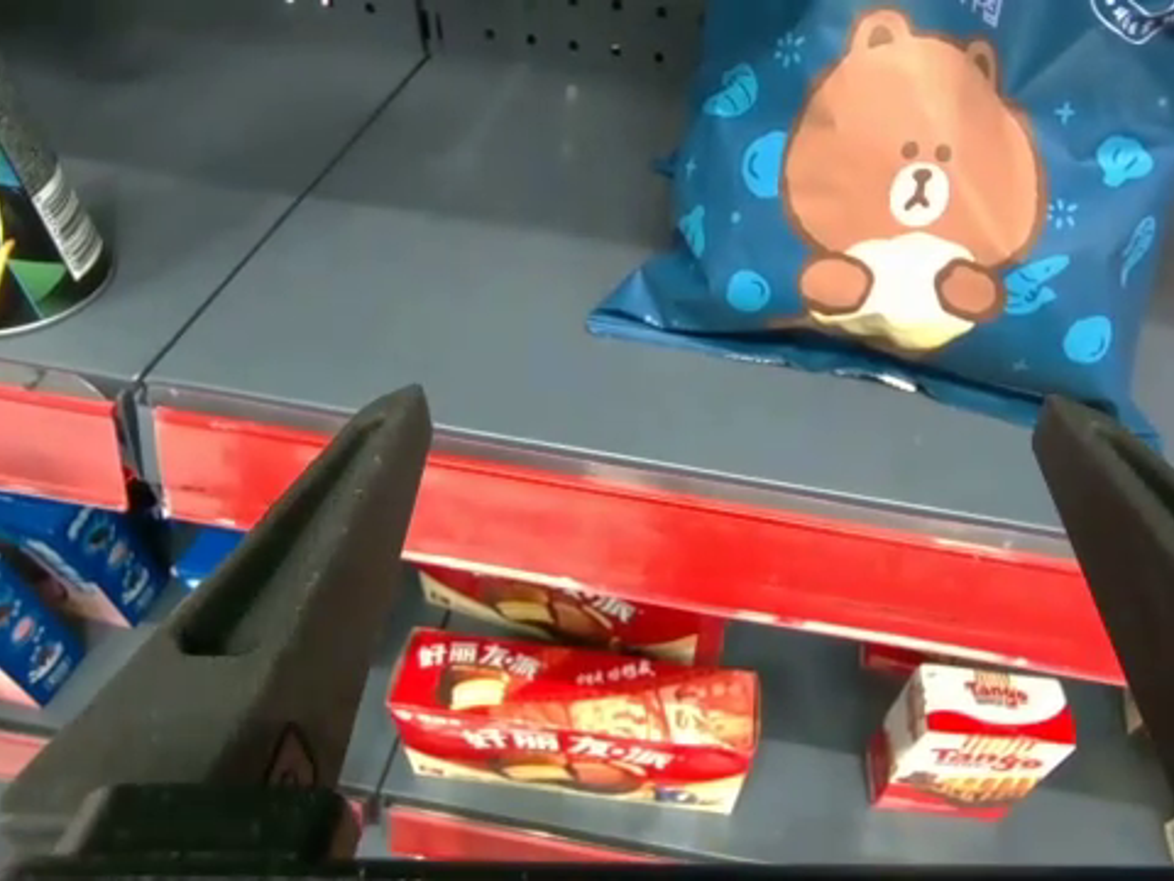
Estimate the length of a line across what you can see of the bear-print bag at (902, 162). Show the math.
Real size ~ 16.4 cm
Edges: (696, 120), (1165, 217)
Size in pixels = sqrt((1165 - 696)**2 + (217 - 120)**2) = 479 px
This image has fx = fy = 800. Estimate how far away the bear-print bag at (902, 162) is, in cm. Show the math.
Distance = focal length * real size / size in pixels = 800 * 16.4 / 479 = 27.4 cm
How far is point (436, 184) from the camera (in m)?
0.38
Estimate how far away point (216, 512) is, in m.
0.28
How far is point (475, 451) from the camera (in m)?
0.27
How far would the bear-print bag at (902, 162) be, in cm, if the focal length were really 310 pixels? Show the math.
Distance = focal length * real size / size in pixels = 310 * 16.4 / 479 = 10.6 cm
